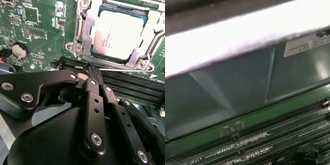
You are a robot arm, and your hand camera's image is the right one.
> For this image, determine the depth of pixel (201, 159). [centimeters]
Somewhere near 18.0 cm.
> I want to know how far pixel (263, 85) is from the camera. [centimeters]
Depth: 12.2 cm.
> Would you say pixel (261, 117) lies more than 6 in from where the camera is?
Yes.
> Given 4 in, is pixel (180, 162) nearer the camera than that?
No.
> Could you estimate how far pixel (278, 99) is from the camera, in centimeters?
Around 18.2 cm.
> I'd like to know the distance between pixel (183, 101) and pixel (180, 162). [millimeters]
Around 82 mm, point to point.
